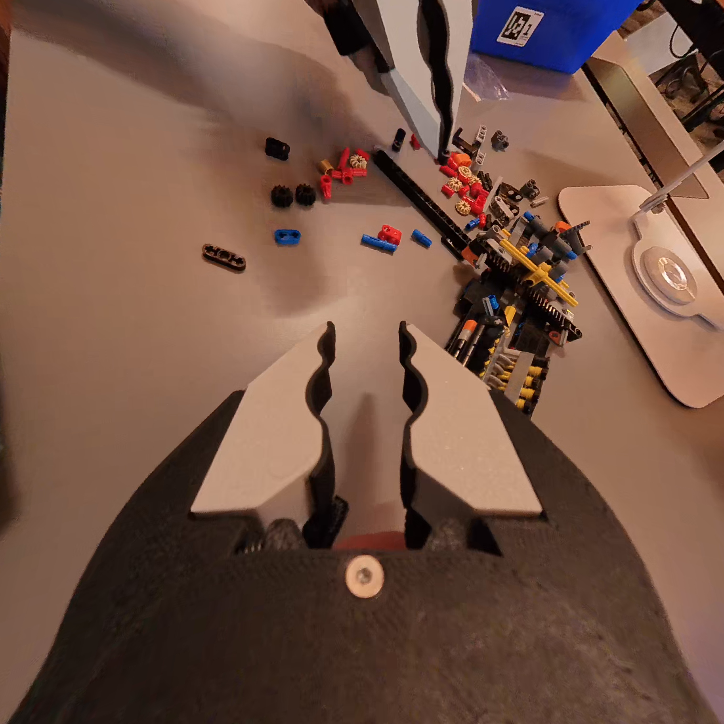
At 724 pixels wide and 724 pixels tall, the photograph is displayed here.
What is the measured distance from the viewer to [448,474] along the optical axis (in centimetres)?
7.0

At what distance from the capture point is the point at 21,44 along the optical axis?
186 mm

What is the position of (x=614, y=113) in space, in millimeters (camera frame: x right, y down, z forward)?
(339, -334, 412)

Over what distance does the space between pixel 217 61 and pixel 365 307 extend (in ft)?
0.703

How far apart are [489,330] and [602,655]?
0.153m

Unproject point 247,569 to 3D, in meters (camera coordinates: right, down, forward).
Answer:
(-0.018, 0.032, 0.051)

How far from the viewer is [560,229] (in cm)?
27.5

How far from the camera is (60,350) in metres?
0.144

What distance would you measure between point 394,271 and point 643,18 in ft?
13.212

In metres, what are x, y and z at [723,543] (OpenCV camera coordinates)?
(0.251, 0.125, 0.218)

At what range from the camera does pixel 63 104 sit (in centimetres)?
18.2

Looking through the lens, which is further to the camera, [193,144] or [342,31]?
[193,144]

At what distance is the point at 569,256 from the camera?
0.254 meters

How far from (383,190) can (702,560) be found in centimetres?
33.4

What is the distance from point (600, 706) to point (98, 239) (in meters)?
0.230

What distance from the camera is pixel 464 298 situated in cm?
20.9

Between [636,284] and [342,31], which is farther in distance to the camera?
[636,284]

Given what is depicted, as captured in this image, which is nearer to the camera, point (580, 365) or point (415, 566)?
point (415, 566)

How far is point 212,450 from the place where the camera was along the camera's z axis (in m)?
0.076

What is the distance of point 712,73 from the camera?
2904 millimetres

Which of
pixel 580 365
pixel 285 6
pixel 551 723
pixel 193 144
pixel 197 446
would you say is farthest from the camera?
pixel 285 6

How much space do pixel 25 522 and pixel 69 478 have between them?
18 millimetres

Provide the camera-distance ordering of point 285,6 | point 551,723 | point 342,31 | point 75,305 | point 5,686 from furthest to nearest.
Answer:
point 285,6 → point 342,31 → point 75,305 → point 5,686 → point 551,723
